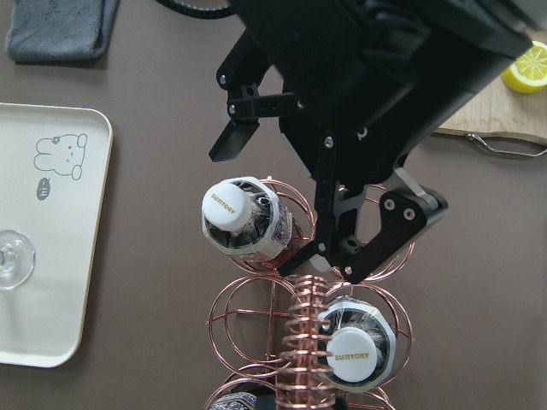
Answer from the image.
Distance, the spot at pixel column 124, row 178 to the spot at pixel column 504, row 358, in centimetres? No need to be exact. 49 centimetres
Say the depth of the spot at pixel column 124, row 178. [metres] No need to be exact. 0.49 metres
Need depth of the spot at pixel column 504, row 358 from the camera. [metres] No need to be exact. 0.45 metres
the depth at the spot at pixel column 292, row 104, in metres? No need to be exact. 0.20 metres
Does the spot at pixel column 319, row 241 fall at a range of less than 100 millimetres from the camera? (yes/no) No
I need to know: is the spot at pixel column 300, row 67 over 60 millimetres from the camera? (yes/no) Yes
